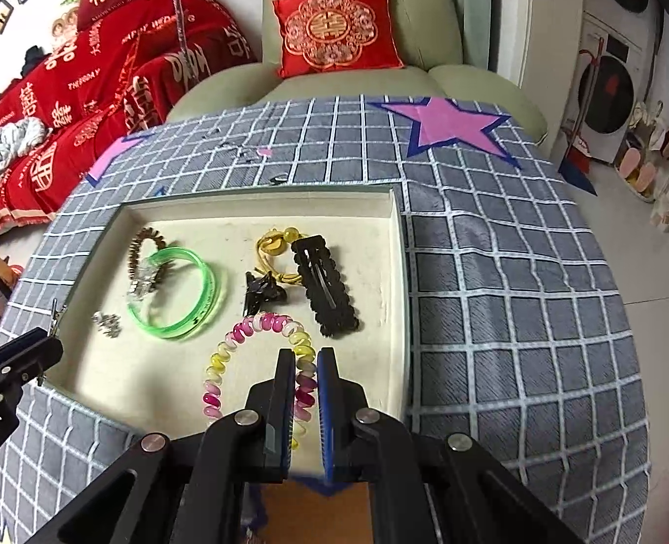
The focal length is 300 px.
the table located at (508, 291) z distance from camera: 22 cm
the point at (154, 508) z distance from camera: 4 cm
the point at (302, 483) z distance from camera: 15 cm
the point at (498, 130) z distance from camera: 37 cm
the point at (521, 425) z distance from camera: 16 cm
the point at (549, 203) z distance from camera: 28 cm
